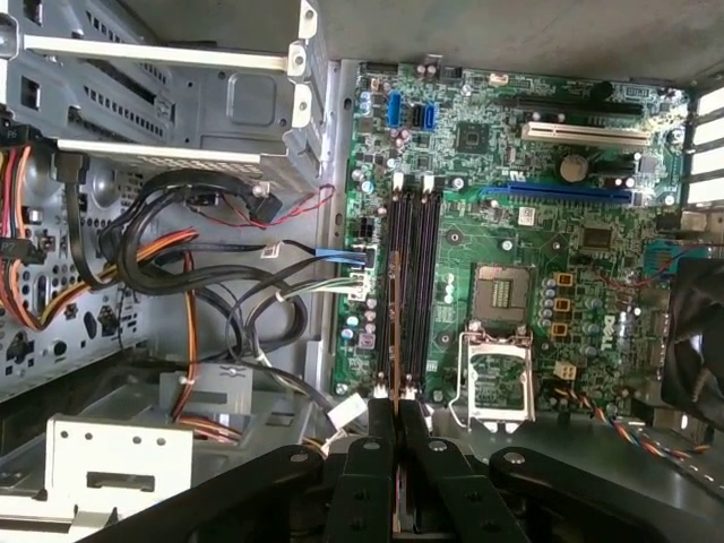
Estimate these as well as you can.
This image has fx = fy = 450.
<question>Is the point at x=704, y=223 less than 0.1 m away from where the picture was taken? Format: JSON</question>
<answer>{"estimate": false}</answer>
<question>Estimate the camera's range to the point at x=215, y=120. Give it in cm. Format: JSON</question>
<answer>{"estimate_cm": 32.9}</answer>
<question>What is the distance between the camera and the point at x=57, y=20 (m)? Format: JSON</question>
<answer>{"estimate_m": 0.201}</answer>
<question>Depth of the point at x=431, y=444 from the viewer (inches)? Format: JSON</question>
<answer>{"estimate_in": 4.6}</answer>
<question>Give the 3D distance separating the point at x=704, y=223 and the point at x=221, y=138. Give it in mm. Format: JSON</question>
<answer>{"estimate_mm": 345}</answer>
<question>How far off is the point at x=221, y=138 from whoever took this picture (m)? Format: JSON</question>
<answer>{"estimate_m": 0.330}</answer>
